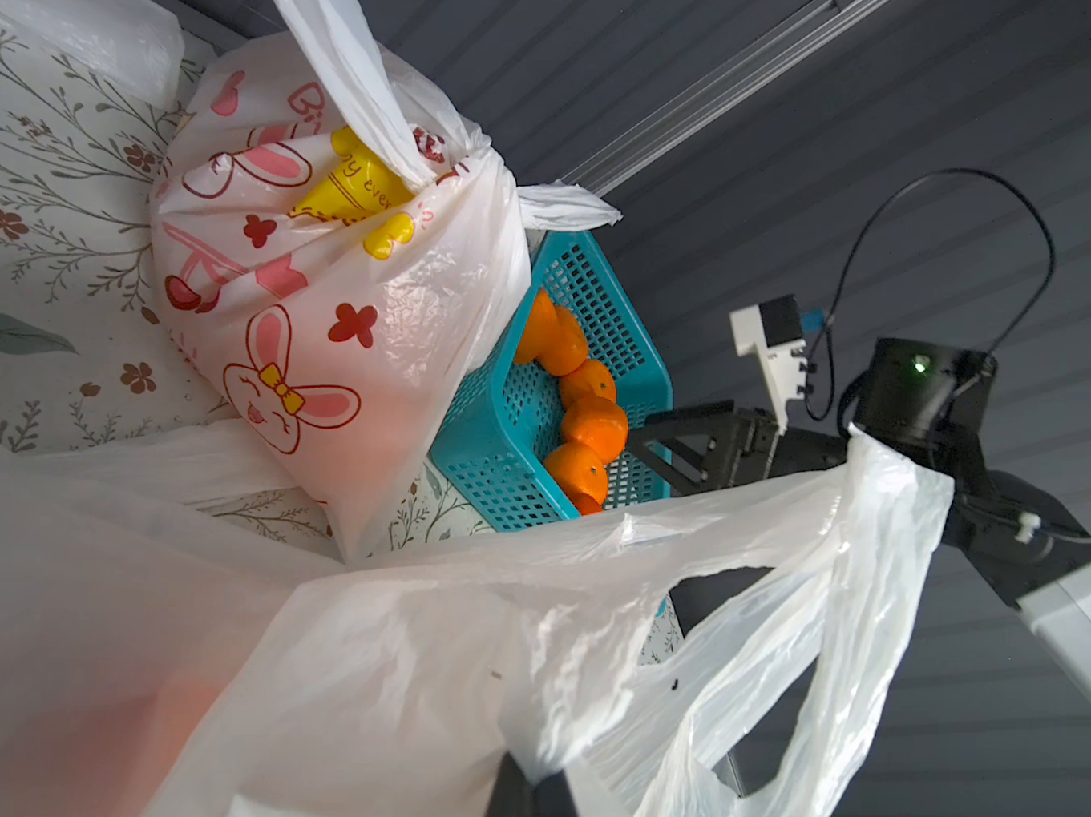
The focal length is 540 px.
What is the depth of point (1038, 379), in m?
0.569
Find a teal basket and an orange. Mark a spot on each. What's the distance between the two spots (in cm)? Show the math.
Teal basket: pixel (498, 437), depth ≈ 39.0 cm
Orange: pixel (572, 464), depth ≈ 53.9 cm
Offset across the image ≈ 6.9 cm
Depth offset = 53.9 − 39.0 = 14.9 cm
Distance = √(offset across the image² + depth offset²) = √(6.9² + 14.9²) = 16.4 cm
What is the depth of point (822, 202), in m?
0.652
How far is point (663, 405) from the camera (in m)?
0.664
